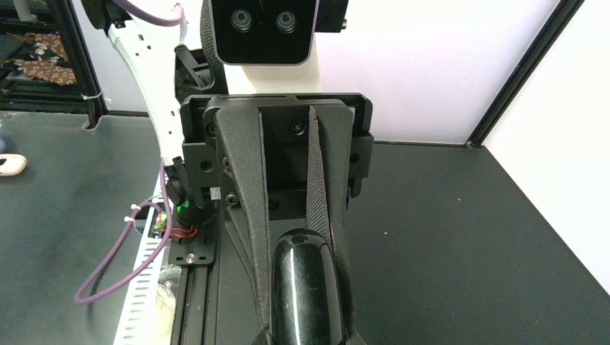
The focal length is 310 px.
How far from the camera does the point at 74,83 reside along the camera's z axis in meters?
0.776

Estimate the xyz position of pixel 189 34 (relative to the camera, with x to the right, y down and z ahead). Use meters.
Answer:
(-0.114, -0.141, 0.315)

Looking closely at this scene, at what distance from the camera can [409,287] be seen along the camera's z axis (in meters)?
0.527

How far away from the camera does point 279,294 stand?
9.6 cm

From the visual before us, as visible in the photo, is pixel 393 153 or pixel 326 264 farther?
pixel 393 153

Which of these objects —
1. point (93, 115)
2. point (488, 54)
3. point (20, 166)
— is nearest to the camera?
point (20, 166)

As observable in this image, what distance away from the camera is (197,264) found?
1.597 ft

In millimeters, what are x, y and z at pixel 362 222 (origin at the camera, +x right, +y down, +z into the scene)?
(120, 96, 611)

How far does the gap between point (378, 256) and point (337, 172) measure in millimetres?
473

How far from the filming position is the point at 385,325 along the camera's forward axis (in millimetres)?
472

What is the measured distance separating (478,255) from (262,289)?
61.8 centimetres

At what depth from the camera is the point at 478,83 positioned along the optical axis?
0.792 m

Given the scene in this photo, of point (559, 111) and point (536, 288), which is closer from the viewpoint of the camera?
point (536, 288)

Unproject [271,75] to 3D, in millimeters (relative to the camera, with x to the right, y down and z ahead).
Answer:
(-14, -47, 148)

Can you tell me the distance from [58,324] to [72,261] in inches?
3.63

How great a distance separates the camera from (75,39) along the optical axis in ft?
1.947

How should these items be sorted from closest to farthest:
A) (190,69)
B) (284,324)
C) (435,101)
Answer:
(284,324) < (190,69) < (435,101)

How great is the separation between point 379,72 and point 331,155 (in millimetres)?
668

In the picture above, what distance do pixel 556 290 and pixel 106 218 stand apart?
816 millimetres

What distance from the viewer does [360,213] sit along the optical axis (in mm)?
628

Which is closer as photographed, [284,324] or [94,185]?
[284,324]

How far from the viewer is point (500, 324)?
0.503 m

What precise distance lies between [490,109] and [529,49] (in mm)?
169
